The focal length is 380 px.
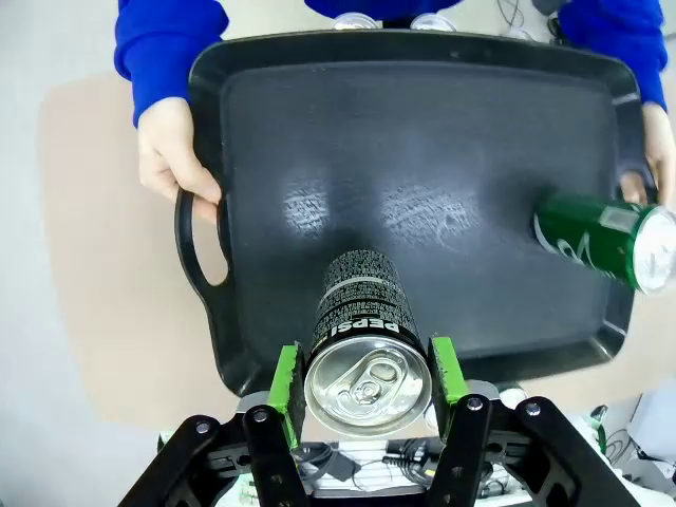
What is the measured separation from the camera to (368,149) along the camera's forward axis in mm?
291

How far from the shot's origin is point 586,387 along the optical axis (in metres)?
0.553

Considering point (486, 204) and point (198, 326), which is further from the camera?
point (198, 326)

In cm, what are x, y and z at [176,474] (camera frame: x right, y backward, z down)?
(-4.3, -8.6, 5.9)

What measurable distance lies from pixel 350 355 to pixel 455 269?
20.4 cm

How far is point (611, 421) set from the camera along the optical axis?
5.281 feet

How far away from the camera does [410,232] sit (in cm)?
30.6

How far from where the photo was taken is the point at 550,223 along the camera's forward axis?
0.270 m

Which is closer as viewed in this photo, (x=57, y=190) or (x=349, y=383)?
(x=349, y=383)

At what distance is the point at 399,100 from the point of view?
281 millimetres

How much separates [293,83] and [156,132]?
112 mm

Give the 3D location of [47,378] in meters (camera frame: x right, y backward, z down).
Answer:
(-1.605, -1.602, 0.664)

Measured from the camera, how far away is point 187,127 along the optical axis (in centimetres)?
25.1

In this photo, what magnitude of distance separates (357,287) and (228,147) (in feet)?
0.604

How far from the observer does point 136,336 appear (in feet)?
1.775

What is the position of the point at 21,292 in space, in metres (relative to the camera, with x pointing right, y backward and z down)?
(-1.621, -1.477, 0.173)

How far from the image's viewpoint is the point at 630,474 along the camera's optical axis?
5.714 feet

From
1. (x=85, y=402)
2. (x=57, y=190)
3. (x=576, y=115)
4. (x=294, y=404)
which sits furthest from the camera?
(x=85, y=402)

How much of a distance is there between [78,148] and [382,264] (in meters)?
0.518

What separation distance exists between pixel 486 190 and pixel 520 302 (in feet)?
0.354

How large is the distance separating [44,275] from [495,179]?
192.4cm

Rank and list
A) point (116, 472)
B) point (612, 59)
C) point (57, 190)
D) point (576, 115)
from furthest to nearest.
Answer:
point (116, 472)
point (57, 190)
point (576, 115)
point (612, 59)

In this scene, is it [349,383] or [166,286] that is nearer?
[349,383]
